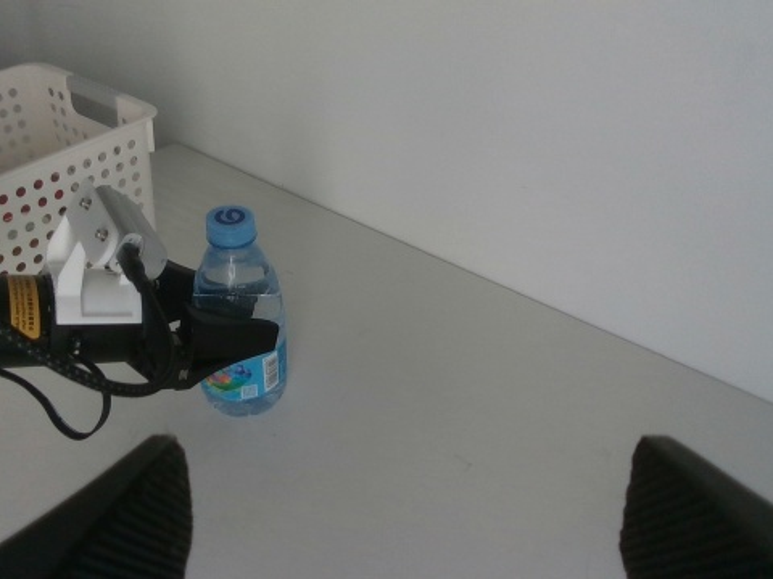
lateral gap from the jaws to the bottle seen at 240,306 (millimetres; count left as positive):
98
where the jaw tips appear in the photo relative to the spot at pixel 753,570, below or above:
above
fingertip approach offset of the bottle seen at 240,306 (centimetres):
36.0
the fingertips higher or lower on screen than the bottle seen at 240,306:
lower
